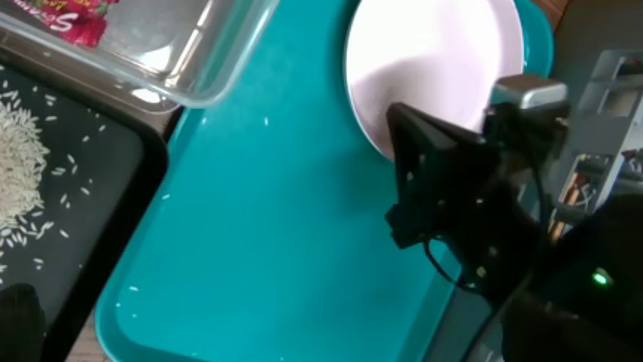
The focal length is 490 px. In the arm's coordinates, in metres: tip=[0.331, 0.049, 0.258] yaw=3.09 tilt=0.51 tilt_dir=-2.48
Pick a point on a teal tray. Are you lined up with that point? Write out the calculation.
Teal tray: at (268, 304)
Where the gripper would land: (126, 141)
Offset right in the picture ≈ 0.109 m
Offset up in the picture ≈ -0.140 m
Picture right, in the arm's axes = (cos(yaw), sin(yaw)) = (cos(3.09), sin(3.09)) = (-0.999, 0.052)
Picture up, in the arm's axes = (-sin(yaw), cos(yaw)) = (-0.052, -0.999)
Move = offset right * picture right + offset up * picture up = 0.109 * (-0.999, 0.052) + (-0.140) * (-0.052, -0.999) = (-0.102, 0.146) m
Goal = tip + move = (0.331, 0.049) + (-0.102, 0.146) = (0.229, 0.195) m
Length of the move = sqrt((-0.102)^2 + 0.146^2) = 0.178 m
Lined up (within 0.02 m)? 0.178 >= 0.02, so no
